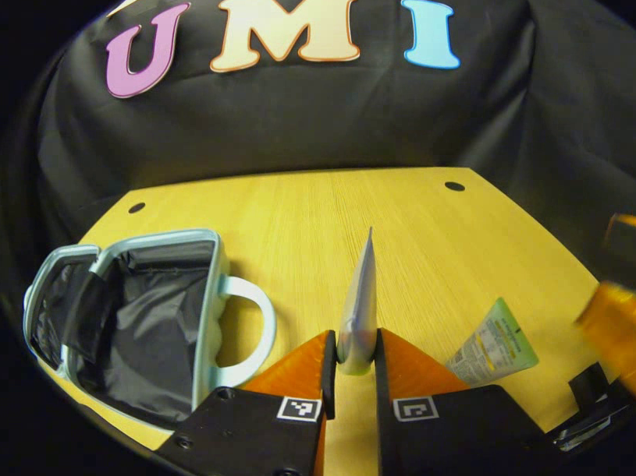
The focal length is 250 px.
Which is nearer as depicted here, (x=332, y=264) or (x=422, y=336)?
(x=422, y=336)

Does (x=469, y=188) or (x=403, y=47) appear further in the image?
(x=469, y=188)

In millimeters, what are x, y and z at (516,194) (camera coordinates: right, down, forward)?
(684, -168, 652)

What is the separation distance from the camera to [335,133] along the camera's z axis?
22.86 inches

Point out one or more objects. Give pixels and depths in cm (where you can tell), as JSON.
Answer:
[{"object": "open suitcase", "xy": [132, 317]}, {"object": "pale tube", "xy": [359, 309], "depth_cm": 10.9}]

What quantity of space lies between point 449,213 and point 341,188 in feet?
0.857

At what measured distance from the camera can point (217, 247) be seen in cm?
30.2

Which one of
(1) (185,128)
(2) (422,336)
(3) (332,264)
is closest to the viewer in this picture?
(2) (422,336)

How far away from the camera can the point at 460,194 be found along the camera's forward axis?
0.541 m

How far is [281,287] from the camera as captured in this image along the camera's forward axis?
357 mm

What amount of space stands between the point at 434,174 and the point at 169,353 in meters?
0.747

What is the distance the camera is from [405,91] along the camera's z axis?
0.498 meters

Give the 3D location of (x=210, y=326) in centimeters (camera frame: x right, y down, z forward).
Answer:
(-11.5, 10.4, 22.9)

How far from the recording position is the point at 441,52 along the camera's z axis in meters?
0.407

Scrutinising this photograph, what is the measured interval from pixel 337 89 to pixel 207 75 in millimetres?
334

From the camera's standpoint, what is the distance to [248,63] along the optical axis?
17.04 inches

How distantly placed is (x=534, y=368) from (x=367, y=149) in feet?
2.150

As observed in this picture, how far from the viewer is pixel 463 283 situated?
0.325 meters
